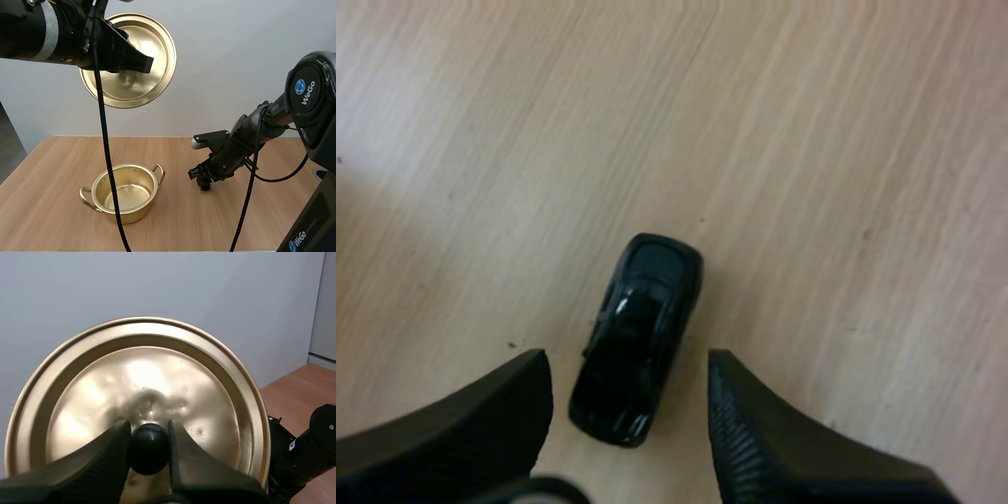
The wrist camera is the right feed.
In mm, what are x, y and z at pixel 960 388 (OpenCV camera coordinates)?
(95, 44, 134)

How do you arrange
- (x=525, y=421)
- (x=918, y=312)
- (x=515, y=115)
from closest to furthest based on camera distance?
(x=525, y=421)
(x=918, y=312)
(x=515, y=115)

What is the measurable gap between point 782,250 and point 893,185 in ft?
0.152

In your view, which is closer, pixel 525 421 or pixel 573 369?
pixel 525 421

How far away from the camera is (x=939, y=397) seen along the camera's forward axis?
134 millimetres

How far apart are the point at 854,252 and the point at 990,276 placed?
0.151 feet

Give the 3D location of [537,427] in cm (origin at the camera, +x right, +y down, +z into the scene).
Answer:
(-4.0, 4.9, 11.7)

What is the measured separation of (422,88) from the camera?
6.52 inches

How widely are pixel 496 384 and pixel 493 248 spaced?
7.1 centimetres

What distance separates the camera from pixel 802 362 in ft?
0.456

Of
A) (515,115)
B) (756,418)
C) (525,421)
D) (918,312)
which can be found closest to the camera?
(756,418)

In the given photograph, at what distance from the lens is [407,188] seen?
0.526ft

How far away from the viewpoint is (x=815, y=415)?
0.136 metres

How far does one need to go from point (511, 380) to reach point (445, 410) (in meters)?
0.018

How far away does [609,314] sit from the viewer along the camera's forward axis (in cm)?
12.8

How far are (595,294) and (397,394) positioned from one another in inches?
3.27

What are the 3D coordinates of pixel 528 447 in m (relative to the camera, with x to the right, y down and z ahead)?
(-0.040, 0.053, 0.111)

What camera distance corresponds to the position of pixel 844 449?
2.69 inches

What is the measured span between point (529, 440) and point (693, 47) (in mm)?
149

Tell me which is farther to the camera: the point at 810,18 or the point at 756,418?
the point at 810,18

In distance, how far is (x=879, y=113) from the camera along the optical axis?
0.148 metres

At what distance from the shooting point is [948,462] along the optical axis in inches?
5.16
